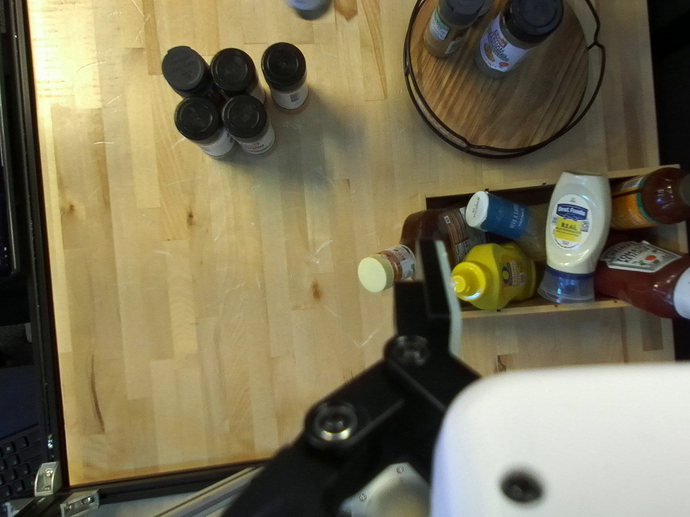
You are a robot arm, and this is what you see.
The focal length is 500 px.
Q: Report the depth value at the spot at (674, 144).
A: 81.3 centimetres.
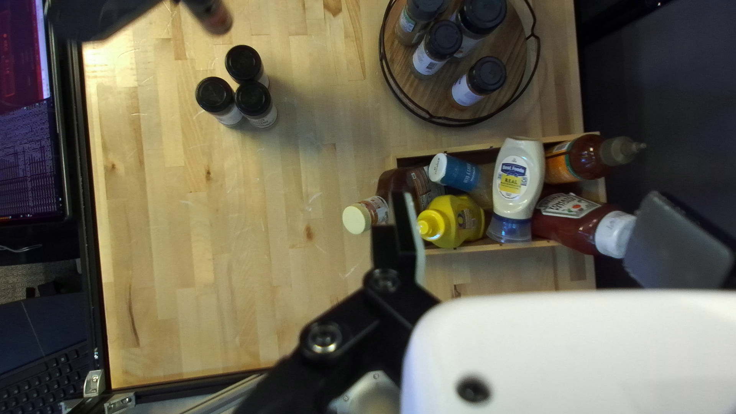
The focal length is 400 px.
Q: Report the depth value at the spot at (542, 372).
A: 7.2 centimetres.
